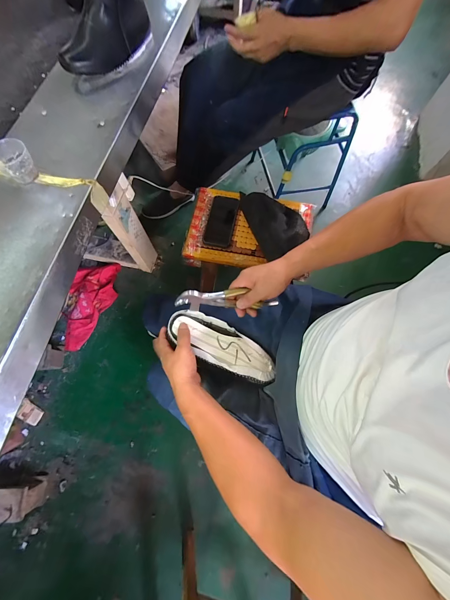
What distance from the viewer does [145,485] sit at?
35.30 inches

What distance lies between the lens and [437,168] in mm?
1215

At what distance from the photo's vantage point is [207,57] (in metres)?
0.751

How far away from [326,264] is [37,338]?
1.642ft

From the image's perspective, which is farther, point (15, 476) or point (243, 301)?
point (15, 476)

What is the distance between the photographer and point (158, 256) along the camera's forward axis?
120.0cm

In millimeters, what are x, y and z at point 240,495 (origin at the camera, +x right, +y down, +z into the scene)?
(20, 249, 310)

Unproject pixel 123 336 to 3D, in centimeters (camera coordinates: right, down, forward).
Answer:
(-46.2, 16.8, 109.8)

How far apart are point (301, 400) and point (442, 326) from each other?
22.1 centimetres

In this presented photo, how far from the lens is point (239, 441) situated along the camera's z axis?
1.178 feet

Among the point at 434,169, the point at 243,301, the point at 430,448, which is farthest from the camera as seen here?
the point at 434,169

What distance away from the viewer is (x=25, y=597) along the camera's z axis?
803 millimetres

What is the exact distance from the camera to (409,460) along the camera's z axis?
0.672 feet

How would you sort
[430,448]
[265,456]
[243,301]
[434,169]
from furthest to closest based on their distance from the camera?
[434,169], [243,301], [265,456], [430,448]

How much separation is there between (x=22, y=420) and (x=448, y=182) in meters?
1.418

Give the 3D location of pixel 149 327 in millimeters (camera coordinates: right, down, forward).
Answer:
(-198, 71, 636)

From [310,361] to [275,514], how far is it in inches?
7.91

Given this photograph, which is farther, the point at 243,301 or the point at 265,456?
the point at 243,301

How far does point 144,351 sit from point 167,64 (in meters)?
1.004

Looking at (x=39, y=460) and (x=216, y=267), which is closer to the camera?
(x=216, y=267)

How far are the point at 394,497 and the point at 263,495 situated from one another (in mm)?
153

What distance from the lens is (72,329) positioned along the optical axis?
1.071 meters

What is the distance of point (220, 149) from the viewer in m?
0.923
